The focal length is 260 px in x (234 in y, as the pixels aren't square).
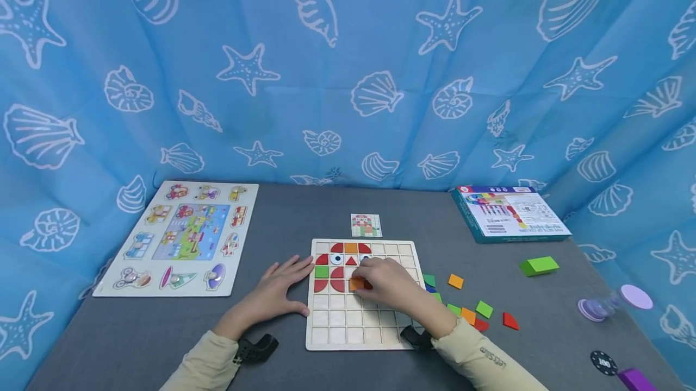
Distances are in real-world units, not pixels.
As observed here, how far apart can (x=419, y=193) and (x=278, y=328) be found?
1.571 feet

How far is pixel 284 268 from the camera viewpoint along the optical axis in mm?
488

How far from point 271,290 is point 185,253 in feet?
0.726

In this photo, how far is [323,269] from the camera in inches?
19.91

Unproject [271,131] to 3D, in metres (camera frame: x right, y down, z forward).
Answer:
(-0.154, -0.149, 0.553)

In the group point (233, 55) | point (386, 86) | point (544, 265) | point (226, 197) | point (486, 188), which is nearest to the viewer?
point (233, 55)

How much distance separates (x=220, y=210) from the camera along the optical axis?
591 mm

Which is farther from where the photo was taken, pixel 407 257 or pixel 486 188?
pixel 486 188

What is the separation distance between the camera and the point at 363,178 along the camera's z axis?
2.181ft

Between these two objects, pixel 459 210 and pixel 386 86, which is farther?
pixel 459 210

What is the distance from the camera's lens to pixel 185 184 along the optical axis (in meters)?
0.632

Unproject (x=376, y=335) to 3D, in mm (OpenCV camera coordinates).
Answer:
(56, 263, 433)

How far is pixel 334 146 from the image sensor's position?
1.941 ft

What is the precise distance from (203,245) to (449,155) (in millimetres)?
578

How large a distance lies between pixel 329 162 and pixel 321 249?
23.5 cm

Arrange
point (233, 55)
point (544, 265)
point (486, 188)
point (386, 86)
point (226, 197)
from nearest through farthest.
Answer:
point (233, 55), point (386, 86), point (544, 265), point (226, 197), point (486, 188)

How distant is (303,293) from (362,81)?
0.438m

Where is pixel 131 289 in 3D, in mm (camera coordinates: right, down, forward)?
(-375, 188, 456)

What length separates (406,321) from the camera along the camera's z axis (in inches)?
17.69

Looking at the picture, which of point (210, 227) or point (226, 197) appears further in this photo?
point (226, 197)

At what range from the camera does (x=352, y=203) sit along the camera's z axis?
0.644m

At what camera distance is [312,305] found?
458mm

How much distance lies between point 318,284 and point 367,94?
1.336ft
